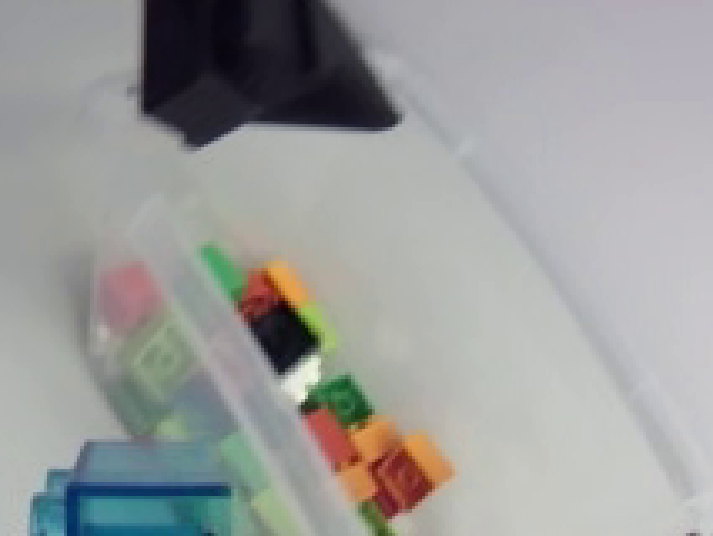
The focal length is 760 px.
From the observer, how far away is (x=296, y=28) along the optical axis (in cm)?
21.0

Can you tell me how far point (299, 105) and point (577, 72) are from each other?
43.2cm

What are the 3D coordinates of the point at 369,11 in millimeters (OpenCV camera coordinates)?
(24, -256, 740)

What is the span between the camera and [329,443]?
40.0cm

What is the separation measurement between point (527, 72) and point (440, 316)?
0.314 m

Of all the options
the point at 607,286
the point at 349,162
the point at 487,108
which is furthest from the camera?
the point at 487,108

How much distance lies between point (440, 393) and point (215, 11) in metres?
0.275

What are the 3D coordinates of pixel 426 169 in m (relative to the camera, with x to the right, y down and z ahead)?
(0.037, -0.051, 0.391)

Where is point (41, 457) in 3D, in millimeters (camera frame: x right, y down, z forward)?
(-159, 97, 357)

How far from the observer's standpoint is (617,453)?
1.108 ft

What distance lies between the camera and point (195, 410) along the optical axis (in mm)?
294

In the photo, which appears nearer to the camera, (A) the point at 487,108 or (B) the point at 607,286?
(B) the point at 607,286

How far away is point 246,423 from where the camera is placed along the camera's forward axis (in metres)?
0.233

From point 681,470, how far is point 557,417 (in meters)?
0.069

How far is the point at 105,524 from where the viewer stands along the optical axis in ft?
0.283

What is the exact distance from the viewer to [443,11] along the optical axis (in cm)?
67.5

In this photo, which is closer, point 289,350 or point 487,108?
point 289,350

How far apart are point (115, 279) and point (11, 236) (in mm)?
138

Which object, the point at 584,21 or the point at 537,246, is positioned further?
the point at 584,21

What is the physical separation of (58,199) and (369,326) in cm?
21.6

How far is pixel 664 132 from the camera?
546 millimetres

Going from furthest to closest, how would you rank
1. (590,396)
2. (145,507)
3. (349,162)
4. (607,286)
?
(607,286)
(349,162)
(590,396)
(145,507)

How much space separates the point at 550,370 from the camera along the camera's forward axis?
1.175 feet
